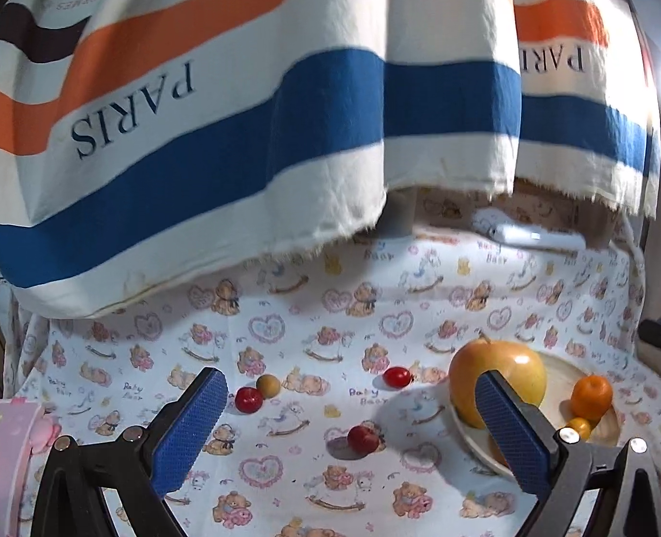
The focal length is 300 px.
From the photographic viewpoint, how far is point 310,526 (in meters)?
0.145

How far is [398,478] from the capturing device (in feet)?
0.600

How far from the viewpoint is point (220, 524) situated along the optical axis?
5.47 inches

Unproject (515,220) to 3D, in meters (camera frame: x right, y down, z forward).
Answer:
(0.272, -0.075, 0.373)

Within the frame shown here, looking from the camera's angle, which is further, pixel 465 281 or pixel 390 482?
pixel 465 281

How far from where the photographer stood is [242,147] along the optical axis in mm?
189

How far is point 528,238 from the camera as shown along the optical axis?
27.9 cm

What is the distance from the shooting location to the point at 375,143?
167 millimetres

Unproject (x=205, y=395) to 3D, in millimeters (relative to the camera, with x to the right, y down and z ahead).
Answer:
(-44, 43, 90)

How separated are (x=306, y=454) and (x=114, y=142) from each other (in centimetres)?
30.7

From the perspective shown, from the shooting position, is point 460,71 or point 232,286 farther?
point 232,286

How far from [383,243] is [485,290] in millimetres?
129

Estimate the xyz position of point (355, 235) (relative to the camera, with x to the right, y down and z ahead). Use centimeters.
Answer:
(2.5, -3.2, 29.1)

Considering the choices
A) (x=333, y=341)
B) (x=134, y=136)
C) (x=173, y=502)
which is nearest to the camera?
(x=173, y=502)

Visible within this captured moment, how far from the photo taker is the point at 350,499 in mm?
167

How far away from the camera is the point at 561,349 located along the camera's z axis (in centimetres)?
32.3

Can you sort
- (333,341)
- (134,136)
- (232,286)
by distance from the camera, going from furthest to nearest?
(333,341), (232,286), (134,136)

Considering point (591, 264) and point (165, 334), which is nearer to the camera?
point (165, 334)

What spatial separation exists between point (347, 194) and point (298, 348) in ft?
0.605

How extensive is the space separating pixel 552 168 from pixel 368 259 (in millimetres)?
248

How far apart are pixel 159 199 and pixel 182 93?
0.085 metres

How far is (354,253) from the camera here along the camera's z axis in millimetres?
272

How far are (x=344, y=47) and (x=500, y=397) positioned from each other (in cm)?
18.6
